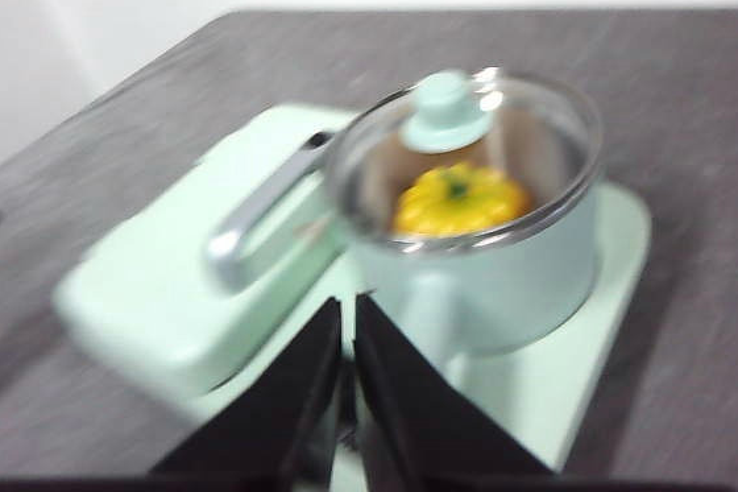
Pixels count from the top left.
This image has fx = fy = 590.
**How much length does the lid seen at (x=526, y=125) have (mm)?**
I'd guess 152 mm.

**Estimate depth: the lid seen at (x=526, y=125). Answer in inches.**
Looks like 14.4 in.

